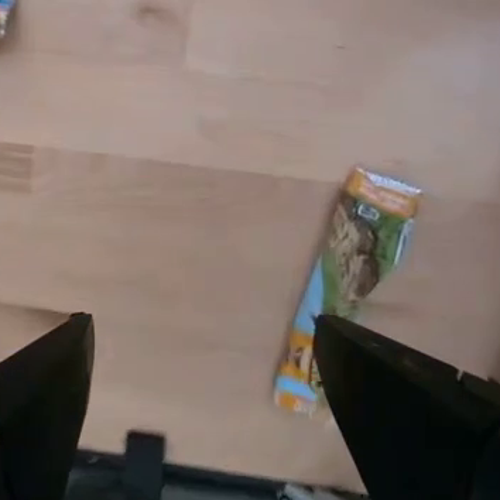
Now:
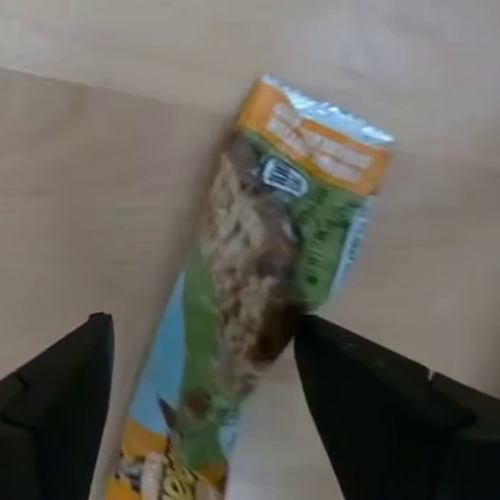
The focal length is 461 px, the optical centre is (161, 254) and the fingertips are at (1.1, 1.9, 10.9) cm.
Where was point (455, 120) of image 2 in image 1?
[454, 179]
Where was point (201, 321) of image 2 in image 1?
[331, 277]
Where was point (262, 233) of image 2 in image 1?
[358, 236]
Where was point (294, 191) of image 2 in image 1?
[373, 217]
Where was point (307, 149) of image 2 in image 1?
[379, 198]
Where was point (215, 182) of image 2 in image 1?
[335, 215]
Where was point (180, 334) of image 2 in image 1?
[319, 282]
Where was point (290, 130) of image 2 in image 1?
[370, 191]
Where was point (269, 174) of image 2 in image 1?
[360, 210]
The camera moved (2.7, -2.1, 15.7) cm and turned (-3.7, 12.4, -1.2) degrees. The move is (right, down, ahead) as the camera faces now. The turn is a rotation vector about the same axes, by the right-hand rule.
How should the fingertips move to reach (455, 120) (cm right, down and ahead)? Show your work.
Match in image 1: (454, 179)
Lens distortion: small
Without the rotation = (454, 179) rotated by (3.7, -12.4, 1.2) degrees = (333, 162)
Parallax in x = 333 - 455 = -122 px
Pixels from centre = 333 - 161 = 172 px
Depth = (focal length * move right - pixels from centre * move ahead) / parallax = (461 * 2.7 - 172 * 15.7) / (-122) = (1244.7 - 2700.4) / (-122) = -1455.7 / (-122) = 11.9 cm
Right of the camera = (x - centre x) * depth / focal length = (455 - 161) * 11.9 / 461 = 7.6 cm
Down from the camera = (y - centre y) * depth / focal length = (120 - 254) * 11.9 / 461 = -3.5 cm
Offset = (right, down, depth) - fingertips = (7.6, -3.5, 11.9) - (1.1, 1.9, 10.9) = (6.5, -5.4, 1.0) cm
Between the fingers? no
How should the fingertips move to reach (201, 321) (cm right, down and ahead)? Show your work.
Match in image 1: (331, 277)
Lens distortion: small
Without the rotation = (331, 277) rotated by (3.7, -12.4, 1.2) degrees = (224, 249)
Parallax in y = 249 - 321 = -72 px
Pixels from centre = 249 - 254 = -5 px
Depth = (focal length * move down - pixels from centre * move ahead) / parallax = (461 * (-2.1) - (-5) * 15.7) / (-72) = (-968.1 - (-78.5)) / (-72) = -889.6 / (-72) = 12.4 cm
Right of the camera = (x - centre x) * depth / focal length = (201 - 161) * 12.4 / 461 = 1.1 cm
Down from the camera = (y - centre y) * depth / focal length = (321 - 254) * 12.4 / 461 = 1.8 cm
Offset = (right, down, depth) - fingertips = (1.1, 1.8, 12.4) - (1.1, 1.9, 10.9) = (0.0, -0.1, 1.5) cm
Between the fingers? maybe
